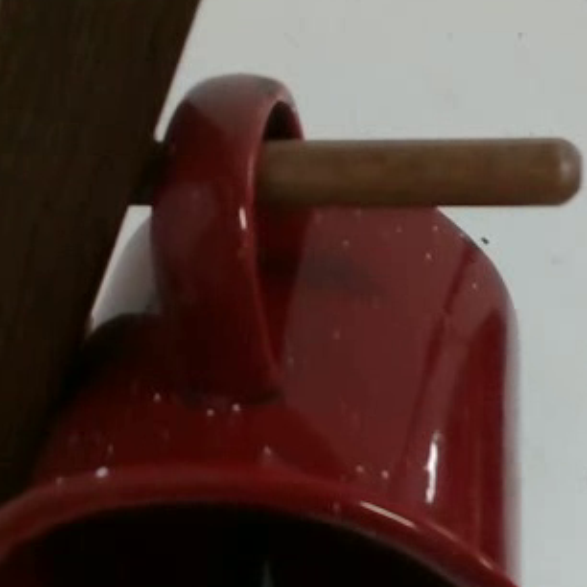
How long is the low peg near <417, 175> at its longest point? roughly 0.044 m
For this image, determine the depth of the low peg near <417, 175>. roughly 0.161 m
